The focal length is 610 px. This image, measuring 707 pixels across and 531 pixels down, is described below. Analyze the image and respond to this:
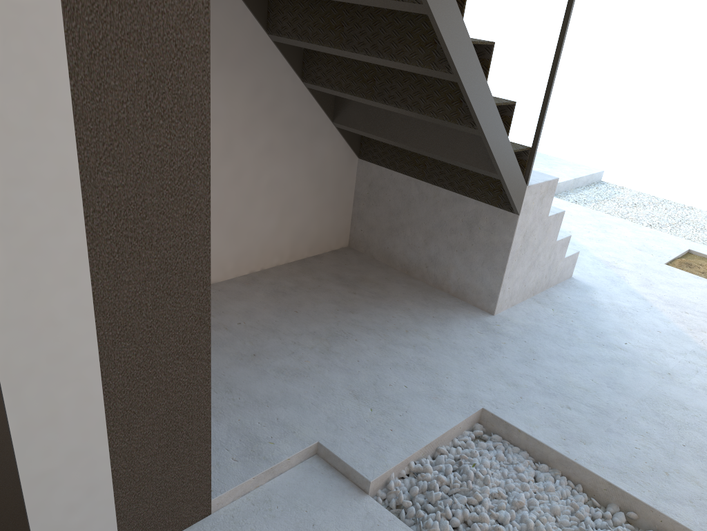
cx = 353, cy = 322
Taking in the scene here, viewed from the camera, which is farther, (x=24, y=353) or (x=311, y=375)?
(x=311, y=375)

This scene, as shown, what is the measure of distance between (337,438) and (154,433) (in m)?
0.81

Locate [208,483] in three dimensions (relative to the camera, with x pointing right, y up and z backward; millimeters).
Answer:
(-459, -506, -1925)

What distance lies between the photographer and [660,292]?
12.9 ft

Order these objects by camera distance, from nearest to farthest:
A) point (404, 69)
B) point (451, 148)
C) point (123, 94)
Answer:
point (123, 94) < point (404, 69) < point (451, 148)

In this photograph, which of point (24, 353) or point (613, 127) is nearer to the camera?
point (24, 353)

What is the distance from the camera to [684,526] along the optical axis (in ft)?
6.92

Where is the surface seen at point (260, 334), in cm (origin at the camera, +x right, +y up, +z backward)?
(-44, -5, -291)

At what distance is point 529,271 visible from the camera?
3.47 metres

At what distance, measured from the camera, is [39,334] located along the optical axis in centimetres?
131

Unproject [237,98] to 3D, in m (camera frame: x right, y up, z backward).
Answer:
(-0.56, 1.09, -2.96)

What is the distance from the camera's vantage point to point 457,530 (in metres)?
2.10

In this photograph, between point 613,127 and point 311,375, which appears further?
point 613,127

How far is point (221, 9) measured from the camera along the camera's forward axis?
2.71 metres

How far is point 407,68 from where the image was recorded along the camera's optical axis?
2.44 m

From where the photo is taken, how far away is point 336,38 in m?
2.62

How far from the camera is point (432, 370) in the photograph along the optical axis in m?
2.80

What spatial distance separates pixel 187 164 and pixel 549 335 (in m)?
2.36

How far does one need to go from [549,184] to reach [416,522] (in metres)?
1.94

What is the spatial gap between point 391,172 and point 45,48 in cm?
264

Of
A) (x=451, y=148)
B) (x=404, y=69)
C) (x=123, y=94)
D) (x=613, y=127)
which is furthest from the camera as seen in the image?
(x=613, y=127)

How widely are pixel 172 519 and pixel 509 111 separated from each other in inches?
84.5

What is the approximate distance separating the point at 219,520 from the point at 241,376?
741 mm
